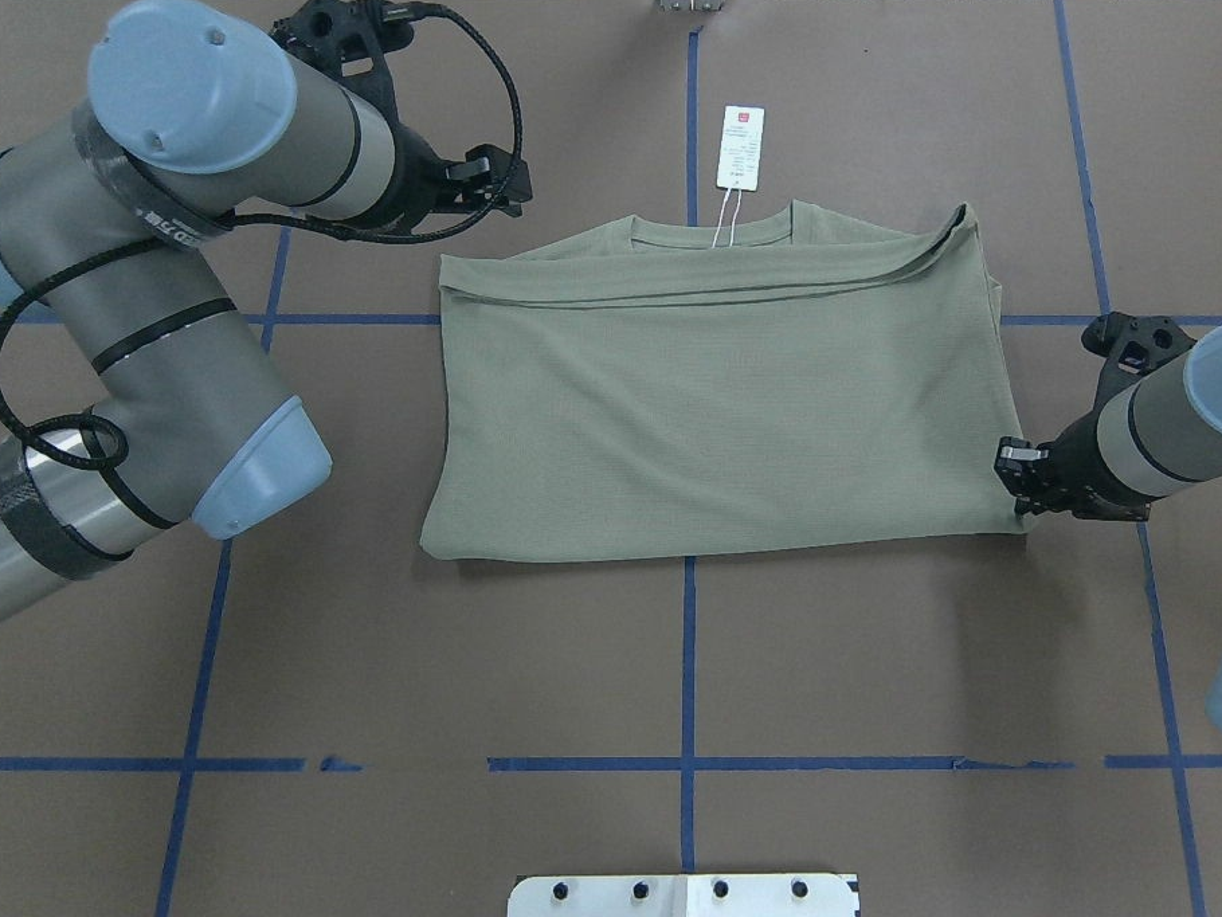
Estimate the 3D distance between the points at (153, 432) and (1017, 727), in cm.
65.3
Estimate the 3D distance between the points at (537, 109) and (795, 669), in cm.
62.6
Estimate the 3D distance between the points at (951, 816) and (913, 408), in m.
0.345
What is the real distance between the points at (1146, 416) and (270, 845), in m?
0.712
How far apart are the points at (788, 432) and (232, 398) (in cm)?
48.9
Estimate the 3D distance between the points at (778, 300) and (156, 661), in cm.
62.6
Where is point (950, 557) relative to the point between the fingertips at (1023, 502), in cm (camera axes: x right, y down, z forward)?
-6.1, 4.9, 1.2
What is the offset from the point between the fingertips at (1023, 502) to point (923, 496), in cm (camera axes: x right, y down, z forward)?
-8.4, -0.5, 1.3
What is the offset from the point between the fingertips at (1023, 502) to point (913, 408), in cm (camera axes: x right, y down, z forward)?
-8.5, -8.2, 4.6
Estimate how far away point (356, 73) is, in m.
0.562
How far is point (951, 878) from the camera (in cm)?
73.1
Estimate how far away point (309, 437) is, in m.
0.510
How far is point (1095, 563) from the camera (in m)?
0.820
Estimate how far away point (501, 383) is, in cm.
85.6
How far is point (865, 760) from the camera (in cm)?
76.0
